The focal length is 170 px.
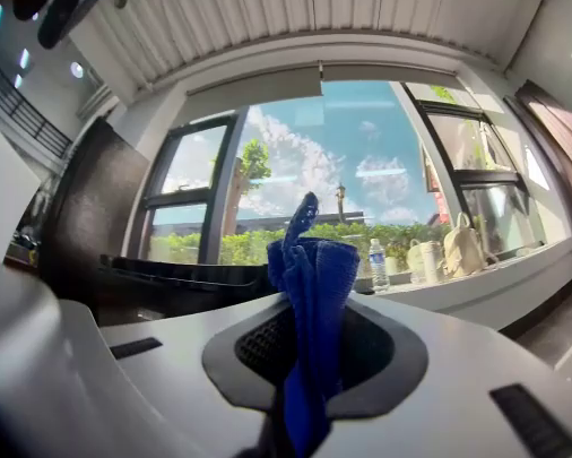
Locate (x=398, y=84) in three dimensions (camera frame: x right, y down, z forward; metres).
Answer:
(1.109, -1.483, 1.128)

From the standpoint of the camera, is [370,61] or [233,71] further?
[233,71]

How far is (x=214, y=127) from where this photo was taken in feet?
5.080

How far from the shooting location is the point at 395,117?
49.72 inches

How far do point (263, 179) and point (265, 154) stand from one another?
0.853 ft

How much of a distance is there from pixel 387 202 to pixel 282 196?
78.2cm

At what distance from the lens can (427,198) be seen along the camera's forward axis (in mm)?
1017

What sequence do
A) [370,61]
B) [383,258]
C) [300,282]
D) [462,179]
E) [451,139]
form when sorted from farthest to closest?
[370,61], [451,139], [462,179], [383,258], [300,282]

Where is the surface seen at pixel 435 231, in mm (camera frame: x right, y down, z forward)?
(1072, 48, 953)

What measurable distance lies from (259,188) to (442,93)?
2.369m

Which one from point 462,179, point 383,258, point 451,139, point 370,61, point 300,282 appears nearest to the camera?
point 300,282

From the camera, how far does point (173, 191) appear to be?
4.649ft

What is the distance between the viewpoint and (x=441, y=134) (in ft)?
3.339

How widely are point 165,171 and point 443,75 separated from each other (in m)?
3.388

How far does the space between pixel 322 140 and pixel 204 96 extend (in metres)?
1.616

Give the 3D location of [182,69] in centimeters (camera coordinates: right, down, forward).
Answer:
(-145.5, -196.0, 153.4)

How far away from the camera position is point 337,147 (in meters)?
1.288

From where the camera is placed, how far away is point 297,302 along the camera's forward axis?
92mm

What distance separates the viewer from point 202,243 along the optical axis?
3.683 feet

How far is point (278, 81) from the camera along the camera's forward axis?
1406mm

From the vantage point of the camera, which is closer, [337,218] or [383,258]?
[383,258]

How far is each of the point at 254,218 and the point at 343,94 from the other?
166.0cm

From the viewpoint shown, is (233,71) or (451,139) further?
(233,71)
